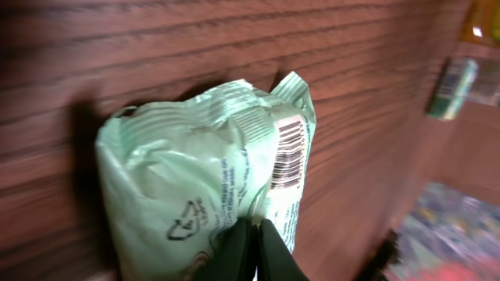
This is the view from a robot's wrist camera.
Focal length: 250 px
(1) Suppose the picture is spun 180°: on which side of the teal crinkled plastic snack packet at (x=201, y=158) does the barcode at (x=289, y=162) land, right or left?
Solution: left
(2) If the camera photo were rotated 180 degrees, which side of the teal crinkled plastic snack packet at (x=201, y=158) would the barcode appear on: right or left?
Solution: left
